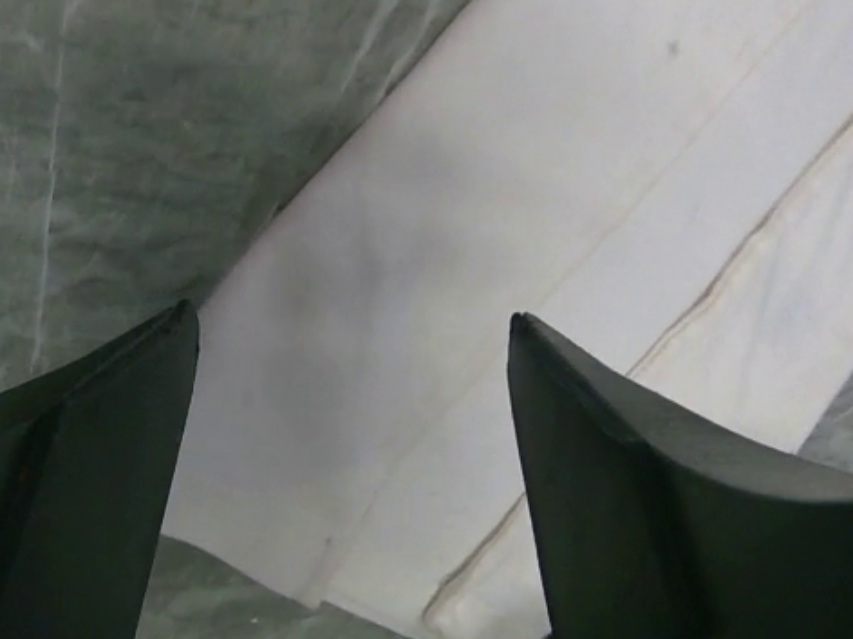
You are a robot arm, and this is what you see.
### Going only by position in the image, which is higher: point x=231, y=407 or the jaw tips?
the jaw tips

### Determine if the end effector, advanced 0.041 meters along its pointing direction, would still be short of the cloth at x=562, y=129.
yes

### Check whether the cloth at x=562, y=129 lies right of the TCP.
yes

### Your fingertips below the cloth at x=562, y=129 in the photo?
yes

